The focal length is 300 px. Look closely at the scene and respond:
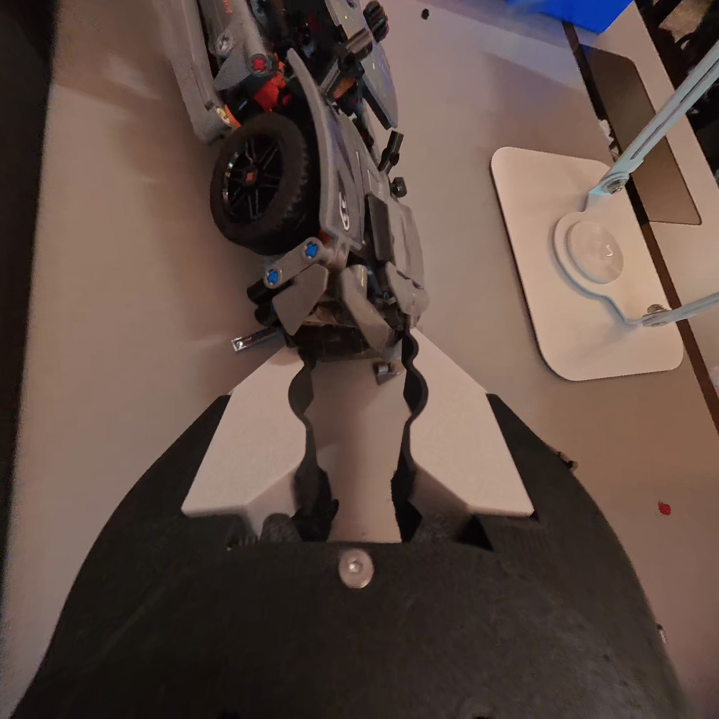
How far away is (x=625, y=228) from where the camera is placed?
30.4cm

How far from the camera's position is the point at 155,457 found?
0.16m

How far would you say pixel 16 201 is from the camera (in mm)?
159

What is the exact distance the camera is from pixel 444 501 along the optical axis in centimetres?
6.6

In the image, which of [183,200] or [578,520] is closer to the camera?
[578,520]

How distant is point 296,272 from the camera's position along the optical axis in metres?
0.10

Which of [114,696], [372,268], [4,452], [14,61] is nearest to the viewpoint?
[114,696]

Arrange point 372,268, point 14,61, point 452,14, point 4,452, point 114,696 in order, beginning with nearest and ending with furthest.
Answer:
point 114,696 → point 372,268 → point 4,452 → point 14,61 → point 452,14

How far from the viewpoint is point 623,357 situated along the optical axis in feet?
0.85

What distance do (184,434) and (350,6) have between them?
0.573 feet

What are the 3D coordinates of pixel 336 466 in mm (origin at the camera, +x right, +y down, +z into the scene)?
(-14, 64, 180)

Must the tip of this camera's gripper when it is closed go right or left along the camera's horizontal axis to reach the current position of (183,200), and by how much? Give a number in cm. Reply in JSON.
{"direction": "left", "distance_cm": 11.4}

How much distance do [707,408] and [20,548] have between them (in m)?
0.49

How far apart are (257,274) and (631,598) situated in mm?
206

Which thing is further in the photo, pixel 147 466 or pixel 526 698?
pixel 147 466

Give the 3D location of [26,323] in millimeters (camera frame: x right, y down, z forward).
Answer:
(-171, -18, 155)

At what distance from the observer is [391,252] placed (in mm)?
121

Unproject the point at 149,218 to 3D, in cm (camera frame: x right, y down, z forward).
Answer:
(-12.9, -8.7, 18.6)

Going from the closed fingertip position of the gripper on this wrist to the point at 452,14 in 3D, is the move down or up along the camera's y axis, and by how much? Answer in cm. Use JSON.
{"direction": "up", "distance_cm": 35.3}

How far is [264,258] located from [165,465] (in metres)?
0.15

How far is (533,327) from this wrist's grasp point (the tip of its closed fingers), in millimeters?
170

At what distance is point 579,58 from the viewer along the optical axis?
0.38 m

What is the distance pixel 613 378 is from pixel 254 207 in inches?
11.85

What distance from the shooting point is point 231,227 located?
11.0 centimetres

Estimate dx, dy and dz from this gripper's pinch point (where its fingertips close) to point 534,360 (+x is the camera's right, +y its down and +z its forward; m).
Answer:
(0.138, 0.016, 0.086)

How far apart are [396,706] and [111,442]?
0.17 m

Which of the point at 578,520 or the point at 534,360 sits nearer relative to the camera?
the point at 578,520
